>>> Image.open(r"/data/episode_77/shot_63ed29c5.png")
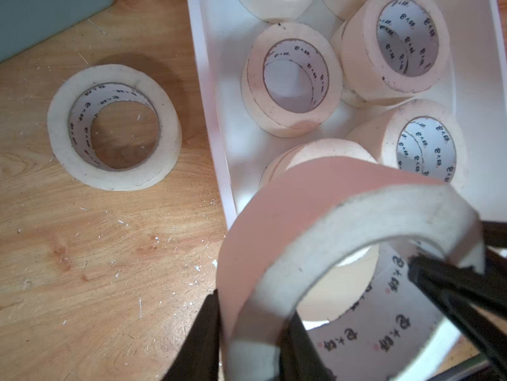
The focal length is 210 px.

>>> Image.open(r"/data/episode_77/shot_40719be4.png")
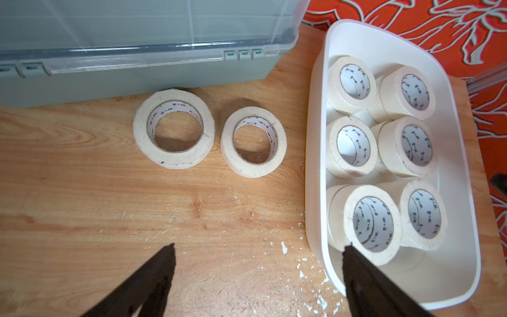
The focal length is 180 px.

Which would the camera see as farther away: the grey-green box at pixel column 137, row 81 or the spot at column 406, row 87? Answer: the spot at column 406, row 87
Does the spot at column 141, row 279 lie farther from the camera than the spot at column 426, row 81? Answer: nope
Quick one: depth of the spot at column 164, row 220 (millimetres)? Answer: 275mm
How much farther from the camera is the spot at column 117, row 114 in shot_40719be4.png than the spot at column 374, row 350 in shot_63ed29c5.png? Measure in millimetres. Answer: 181mm
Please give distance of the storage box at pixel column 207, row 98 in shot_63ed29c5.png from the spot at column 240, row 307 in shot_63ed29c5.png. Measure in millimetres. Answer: 147mm
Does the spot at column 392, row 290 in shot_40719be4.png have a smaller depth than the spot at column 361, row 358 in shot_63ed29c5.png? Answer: yep
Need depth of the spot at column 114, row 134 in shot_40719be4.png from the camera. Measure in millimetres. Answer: 281mm
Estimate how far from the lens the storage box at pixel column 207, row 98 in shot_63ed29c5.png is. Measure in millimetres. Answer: 165mm
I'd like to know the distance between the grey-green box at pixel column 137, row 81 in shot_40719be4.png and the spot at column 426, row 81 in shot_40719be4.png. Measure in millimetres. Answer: 575mm
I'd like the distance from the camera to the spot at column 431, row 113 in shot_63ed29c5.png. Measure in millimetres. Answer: 238mm
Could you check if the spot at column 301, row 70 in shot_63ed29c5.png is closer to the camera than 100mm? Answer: nope
